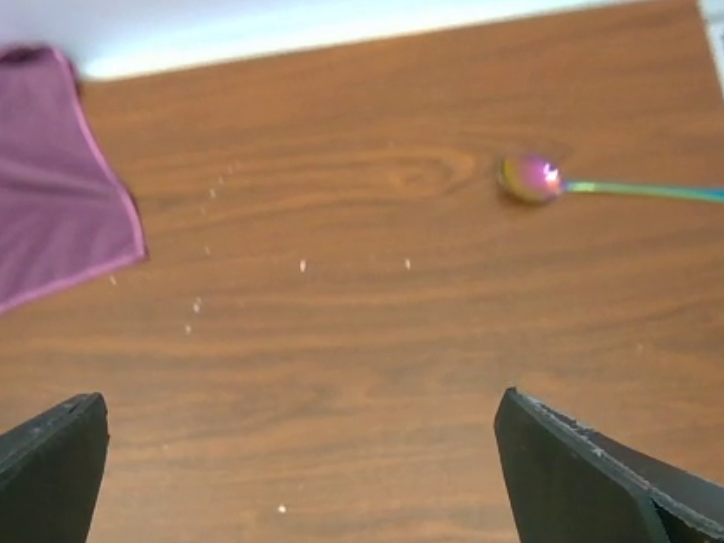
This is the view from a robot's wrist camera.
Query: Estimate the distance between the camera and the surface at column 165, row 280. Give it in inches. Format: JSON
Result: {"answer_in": 22.6}
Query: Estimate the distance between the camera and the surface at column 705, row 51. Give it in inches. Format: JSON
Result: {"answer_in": 23.8}
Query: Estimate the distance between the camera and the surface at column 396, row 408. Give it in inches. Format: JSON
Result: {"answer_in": 20.2}
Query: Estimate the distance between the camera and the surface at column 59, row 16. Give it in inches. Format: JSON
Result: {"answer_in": 24.8}
